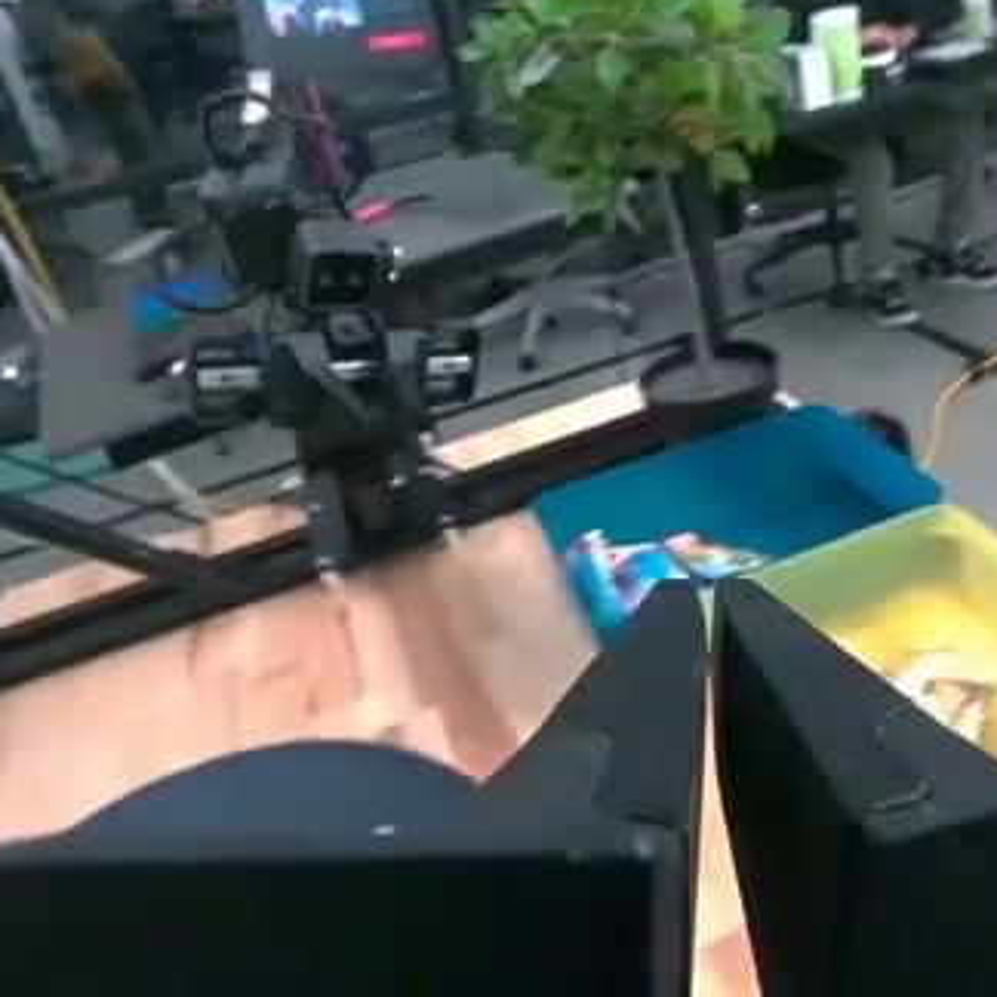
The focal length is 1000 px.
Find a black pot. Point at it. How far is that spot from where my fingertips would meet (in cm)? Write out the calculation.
Where the fingertips would meet: at (703, 616), depth: about 10.9 cm
Black pot: at (696, 401), depth: about 79.2 cm
Forward = object depth - fingertip depth = 79.2 - 10.9 = 68.3 cm
Right of the fingertips: about 6.1 cm
Down from the fingertips: about -5.4 cm
Straight-line distance = sqrt(forward^2 + right^2 + down^2) = sqrt(68.3^2 + 6.1^2 + (-5.4)^2) = 68.8 cm
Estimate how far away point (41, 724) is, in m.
0.751
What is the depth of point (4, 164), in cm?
341.7
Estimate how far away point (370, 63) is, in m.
1.229
